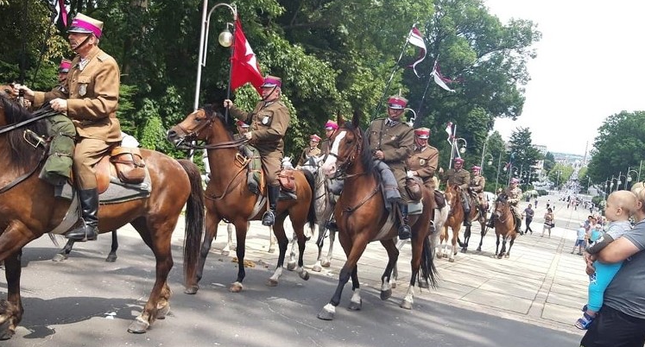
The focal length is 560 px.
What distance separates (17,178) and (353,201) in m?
4.48

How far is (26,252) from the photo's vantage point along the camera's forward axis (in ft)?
30.0

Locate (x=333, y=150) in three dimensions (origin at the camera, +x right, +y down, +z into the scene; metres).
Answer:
(0.15, -0.31, 7.60)

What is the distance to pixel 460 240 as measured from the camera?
2131 centimetres

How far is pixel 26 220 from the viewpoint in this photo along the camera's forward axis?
16.4 feet

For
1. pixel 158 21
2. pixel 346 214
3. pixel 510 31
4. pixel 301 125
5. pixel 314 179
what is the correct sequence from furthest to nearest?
pixel 510 31 → pixel 301 125 → pixel 158 21 → pixel 314 179 → pixel 346 214

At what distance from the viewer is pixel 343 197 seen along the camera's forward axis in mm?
8230

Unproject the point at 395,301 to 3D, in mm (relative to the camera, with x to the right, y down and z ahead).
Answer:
(1193, 2085, 9107)

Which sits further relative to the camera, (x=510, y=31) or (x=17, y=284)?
(x=510, y=31)

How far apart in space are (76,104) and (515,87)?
201 ft

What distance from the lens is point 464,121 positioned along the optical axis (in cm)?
6149

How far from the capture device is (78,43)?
543 centimetres

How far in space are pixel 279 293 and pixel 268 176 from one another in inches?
72.7

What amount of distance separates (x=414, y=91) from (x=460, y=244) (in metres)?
40.1

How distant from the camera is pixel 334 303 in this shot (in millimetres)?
7543

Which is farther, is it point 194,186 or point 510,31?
point 510,31

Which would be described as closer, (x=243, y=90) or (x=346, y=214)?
(x=346, y=214)

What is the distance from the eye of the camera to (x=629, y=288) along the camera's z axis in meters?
4.08

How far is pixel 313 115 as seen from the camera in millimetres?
27886

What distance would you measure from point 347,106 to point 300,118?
267cm

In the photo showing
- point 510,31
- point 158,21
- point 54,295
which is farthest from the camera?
point 510,31

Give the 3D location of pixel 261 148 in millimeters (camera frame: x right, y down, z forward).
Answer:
(-999, -400, 9113)

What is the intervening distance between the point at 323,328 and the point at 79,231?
3160 millimetres
